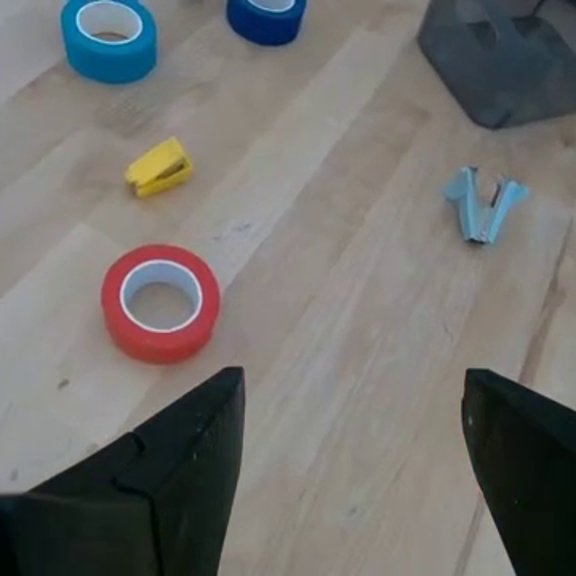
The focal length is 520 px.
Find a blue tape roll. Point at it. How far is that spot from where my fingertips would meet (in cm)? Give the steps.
Where the fingertips would meet: pixel (349, 384), depth ≈ 11.0 cm
Blue tape roll: pixel (108, 61), depth ≈ 34.3 cm
Forward = object depth - fingertip depth = 34.3 - 11.0 = 23.3 cm
Right of the fingertips ≈ -13.9 cm
Down from the fingertips ≈ -17.4 cm
Distance = √(forward² + right² + down²) = √(23.3² + (-13.9)² + (-17.4)²) = 32.2 cm
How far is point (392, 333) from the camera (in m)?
0.33
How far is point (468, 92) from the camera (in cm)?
43.0
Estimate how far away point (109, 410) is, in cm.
26.3
